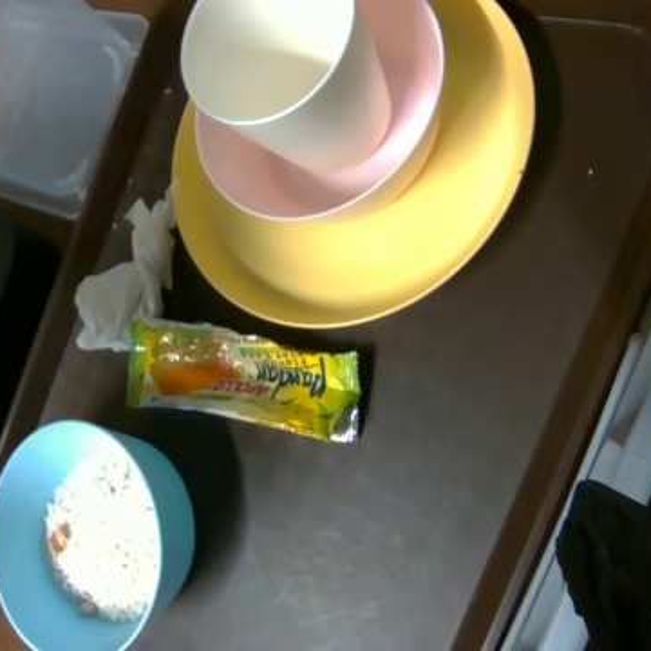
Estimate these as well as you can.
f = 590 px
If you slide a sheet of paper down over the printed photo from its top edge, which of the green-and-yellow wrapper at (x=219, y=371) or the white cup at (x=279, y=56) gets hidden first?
the white cup
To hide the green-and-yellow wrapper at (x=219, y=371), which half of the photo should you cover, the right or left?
left
